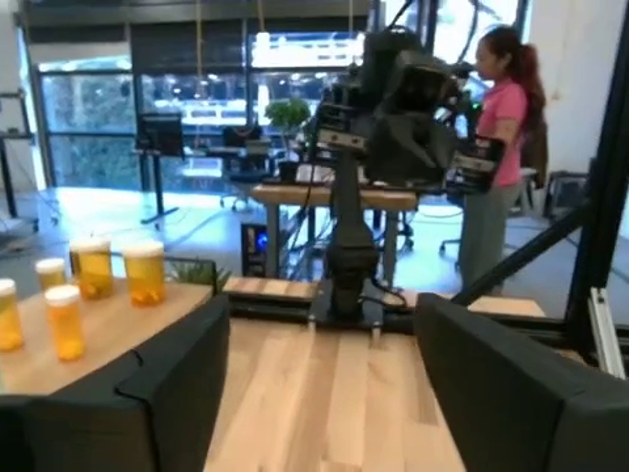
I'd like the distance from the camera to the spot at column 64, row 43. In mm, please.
4313 mm
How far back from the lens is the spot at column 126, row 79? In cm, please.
435.6 cm
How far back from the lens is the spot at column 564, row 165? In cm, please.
395.2 cm
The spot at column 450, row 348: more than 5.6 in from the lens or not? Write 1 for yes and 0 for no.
0
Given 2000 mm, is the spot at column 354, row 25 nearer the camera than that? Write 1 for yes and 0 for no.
0
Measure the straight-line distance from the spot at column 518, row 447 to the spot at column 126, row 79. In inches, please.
198.3 in
